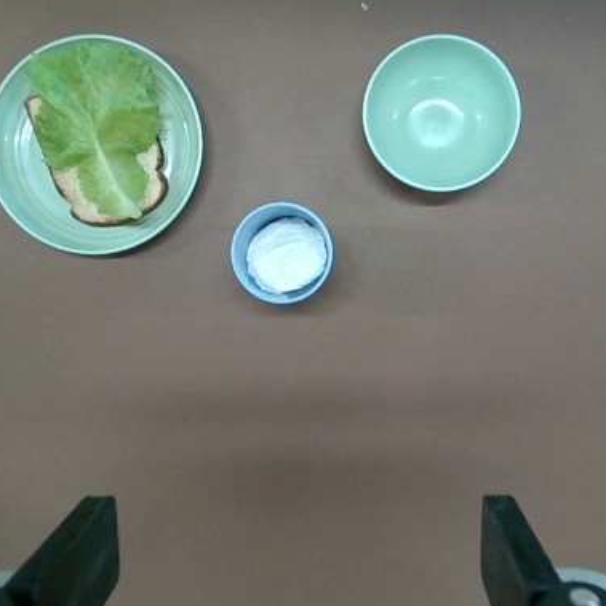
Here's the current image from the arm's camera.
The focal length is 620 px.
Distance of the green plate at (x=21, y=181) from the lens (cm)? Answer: Around 57.0 cm
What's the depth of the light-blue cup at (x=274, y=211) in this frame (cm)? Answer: Around 51.8 cm
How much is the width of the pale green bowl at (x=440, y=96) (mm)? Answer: Around 134 mm
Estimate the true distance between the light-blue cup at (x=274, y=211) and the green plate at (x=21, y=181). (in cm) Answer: Around 24.8 cm
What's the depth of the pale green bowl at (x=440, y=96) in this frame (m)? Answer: Around 0.570 m
